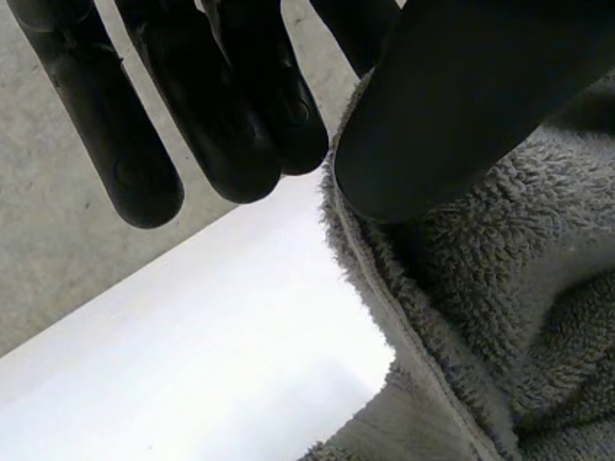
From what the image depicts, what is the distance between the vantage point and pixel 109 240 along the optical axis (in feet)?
2.266

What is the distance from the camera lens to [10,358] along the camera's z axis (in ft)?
2.123

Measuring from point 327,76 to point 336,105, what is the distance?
4.1 centimetres

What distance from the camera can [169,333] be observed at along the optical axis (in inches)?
20.79

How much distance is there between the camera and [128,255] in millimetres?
703

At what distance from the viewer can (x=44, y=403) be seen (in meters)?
0.517

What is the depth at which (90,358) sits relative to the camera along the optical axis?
21.92 inches

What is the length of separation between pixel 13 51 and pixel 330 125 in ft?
1.282

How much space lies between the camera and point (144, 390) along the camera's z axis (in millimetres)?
464

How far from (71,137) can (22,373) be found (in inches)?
10.35

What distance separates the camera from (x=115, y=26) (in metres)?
0.646

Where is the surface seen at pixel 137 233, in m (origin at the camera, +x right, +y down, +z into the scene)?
(-0.209, 0.003, 0.702)

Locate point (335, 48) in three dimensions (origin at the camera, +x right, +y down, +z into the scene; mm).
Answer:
(37, -244, 756)

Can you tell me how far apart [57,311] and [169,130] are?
0.835 ft

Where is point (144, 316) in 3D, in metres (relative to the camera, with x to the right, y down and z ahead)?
(-0.165, 0.087, 0.584)

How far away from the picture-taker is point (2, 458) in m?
0.469
